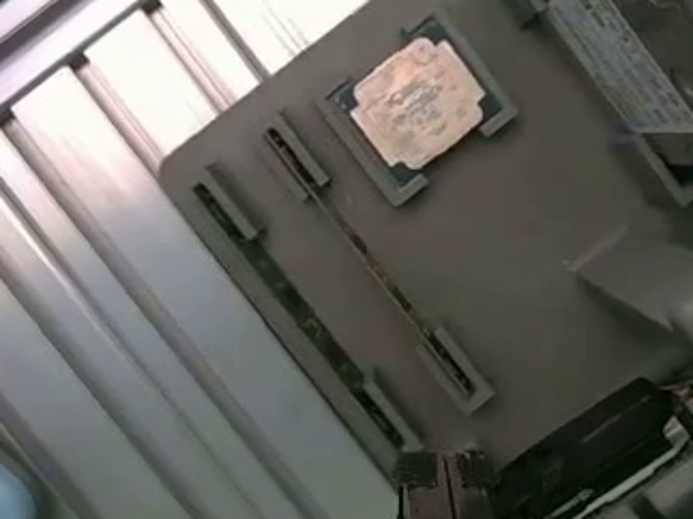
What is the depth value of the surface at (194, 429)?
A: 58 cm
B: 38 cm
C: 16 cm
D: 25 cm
B
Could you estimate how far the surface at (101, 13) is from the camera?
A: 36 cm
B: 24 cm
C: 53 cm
A
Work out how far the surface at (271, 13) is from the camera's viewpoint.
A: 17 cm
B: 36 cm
B
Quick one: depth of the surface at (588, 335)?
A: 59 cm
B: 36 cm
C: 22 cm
B
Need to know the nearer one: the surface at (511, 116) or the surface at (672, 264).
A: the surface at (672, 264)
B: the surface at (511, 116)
A
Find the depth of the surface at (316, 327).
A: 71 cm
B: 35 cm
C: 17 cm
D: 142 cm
B
